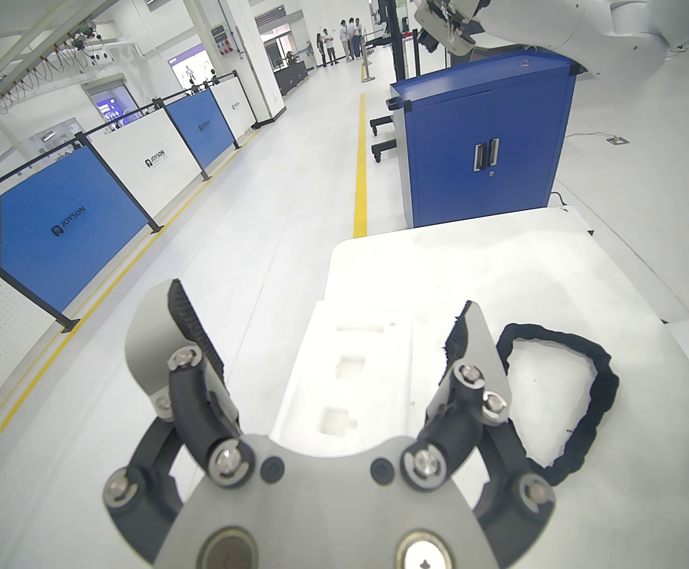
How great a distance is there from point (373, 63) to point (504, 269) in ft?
24.801

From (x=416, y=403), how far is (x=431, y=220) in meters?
1.089

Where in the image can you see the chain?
[604, 392]

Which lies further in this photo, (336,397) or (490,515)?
(336,397)

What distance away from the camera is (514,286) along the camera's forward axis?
499 mm

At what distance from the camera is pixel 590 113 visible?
2.188m

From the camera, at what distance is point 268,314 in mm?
1531

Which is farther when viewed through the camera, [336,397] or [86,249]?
[86,249]

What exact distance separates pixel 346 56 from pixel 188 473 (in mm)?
8433

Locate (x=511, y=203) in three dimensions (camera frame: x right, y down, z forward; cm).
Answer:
(86.7, -40.8, 119.3)

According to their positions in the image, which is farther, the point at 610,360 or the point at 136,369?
the point at 610,360

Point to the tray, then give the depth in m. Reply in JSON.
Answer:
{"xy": [306, 372], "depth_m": 0.460}

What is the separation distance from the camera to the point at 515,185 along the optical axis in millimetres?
1129

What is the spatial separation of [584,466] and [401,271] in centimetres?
44.7

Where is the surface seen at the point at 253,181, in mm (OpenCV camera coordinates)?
(-991, -1392, 3300)

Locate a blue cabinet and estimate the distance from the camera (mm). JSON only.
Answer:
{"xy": [484, 145], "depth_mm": 1010}

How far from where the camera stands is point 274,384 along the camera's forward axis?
120.2 centimetres

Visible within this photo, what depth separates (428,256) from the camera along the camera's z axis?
0.625m

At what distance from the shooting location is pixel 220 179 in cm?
377.7

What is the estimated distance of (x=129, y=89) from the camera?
4.865m
